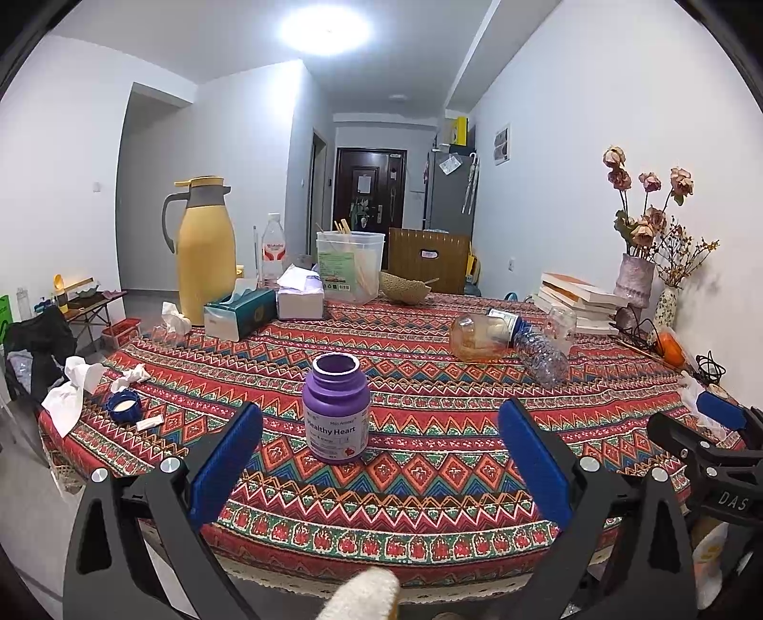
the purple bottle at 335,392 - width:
2.3in.
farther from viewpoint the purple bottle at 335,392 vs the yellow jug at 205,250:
The yellow jug.
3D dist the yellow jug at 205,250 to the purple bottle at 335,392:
17.5in.
